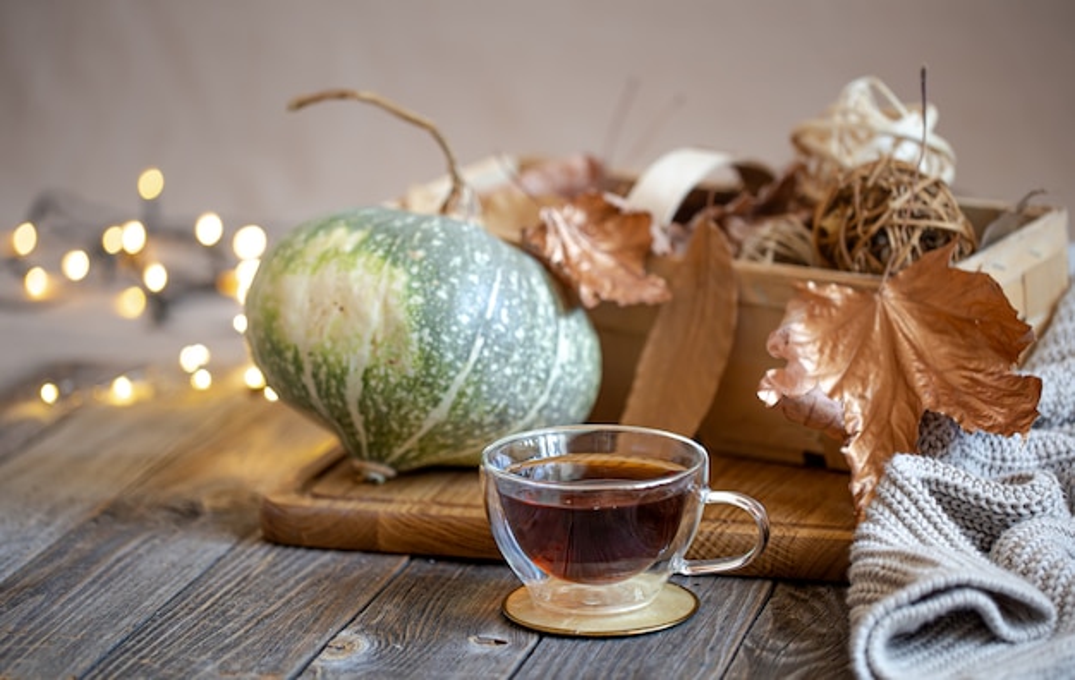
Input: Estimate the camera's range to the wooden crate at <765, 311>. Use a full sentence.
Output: The z-distance from the camera to the wooden crate at <765, 311> is 119.3 centimetres.
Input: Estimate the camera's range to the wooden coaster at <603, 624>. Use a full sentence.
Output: The z-distance from the camera to the wooden coaster at <603, 624> is 102.0 centimetres.
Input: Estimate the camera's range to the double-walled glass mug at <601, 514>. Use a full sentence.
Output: The z-distance from the camera to the double-walled glass mug at <601, 514> is 100.1 centimetres.
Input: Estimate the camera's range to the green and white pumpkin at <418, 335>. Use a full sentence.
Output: The z-distance from the camera to the green and white pumpkin at <418, 335> is 113.3 centimetres.
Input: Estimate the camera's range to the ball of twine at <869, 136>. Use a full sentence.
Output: The z-distance from the camera to the ball of twine at <869, 136> is 127.0 centimetres.
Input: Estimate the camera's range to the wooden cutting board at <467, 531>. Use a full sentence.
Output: The z-distance from the camera to the wooden cutting board at <467, 531> is 111.3 centimetres.
